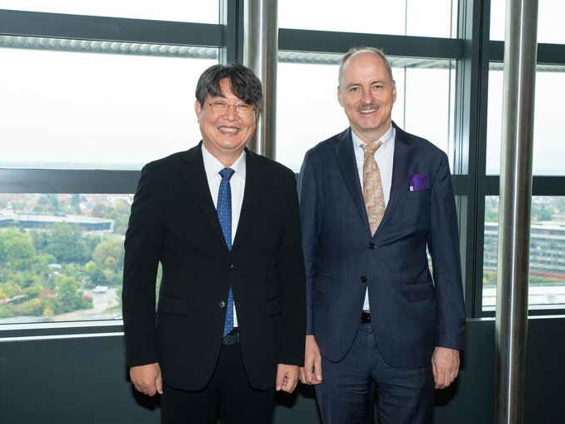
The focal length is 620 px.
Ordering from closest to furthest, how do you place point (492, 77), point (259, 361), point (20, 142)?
point (259, 361)
point (20, 142)
point (492, 77)

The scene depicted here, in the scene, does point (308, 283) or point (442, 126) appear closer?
point (308, 283)

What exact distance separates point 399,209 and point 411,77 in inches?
66.2

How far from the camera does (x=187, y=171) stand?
6.77 ft

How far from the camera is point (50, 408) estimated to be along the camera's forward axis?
3.03 metres

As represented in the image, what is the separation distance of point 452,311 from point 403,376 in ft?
0.97

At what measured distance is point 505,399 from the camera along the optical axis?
3453 millimetres

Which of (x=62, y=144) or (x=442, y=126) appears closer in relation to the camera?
(x=62, y=144)

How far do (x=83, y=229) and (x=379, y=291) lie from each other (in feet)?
5.63

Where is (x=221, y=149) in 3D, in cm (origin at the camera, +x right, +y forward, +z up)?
(-21, 207, 21)

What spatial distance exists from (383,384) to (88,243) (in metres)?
1.75

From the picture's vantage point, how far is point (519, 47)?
332 centimetres

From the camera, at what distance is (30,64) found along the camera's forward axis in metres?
3.10

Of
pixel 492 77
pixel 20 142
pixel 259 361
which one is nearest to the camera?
pixel 259 361

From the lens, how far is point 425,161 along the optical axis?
2272 mm

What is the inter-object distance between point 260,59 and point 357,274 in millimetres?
1328

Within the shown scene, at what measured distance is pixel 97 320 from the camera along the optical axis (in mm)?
3278

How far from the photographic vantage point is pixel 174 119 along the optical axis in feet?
10.9

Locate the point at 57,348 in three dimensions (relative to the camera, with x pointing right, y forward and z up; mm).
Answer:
(-1104, 3031, -668)

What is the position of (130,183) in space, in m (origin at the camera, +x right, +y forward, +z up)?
(-0.79, 3.22, 0.15)

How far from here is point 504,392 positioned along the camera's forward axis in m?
3.45

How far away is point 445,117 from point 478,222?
67cm

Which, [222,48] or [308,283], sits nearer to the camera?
[308,283]
